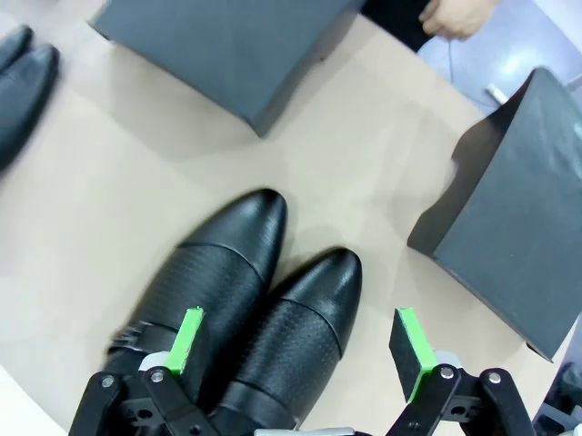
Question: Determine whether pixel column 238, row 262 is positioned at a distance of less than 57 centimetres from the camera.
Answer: Yes

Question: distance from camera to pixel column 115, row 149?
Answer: Roughly 28.8 centimetres

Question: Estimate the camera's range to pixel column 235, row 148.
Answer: Roughly 30.3 centimetres

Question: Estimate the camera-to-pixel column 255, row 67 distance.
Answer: Roughly 24.1 centimetres

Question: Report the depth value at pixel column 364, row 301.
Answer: Roughly 29.7 centimetres

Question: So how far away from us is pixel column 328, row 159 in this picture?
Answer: Roughly 31.3 centimetres

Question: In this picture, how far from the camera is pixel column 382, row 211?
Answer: Roughly 31.3 centimetres

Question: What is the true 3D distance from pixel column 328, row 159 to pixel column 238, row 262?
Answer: Roughly 13.7 centimetres

